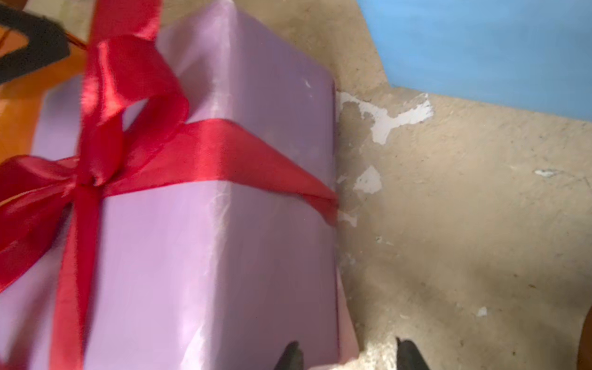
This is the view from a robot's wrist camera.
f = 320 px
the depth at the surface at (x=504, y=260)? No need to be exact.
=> 119 mm.
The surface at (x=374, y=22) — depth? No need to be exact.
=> 115 mm.
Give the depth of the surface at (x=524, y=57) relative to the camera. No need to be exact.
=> 91 mm.
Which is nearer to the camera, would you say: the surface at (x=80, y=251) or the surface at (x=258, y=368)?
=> The surface at (x=258, y=368).
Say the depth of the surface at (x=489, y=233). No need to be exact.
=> 125 mm.
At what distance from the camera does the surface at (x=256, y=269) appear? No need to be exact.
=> 110 mm.
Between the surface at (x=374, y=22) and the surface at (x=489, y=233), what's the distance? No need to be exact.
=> 94 mm.
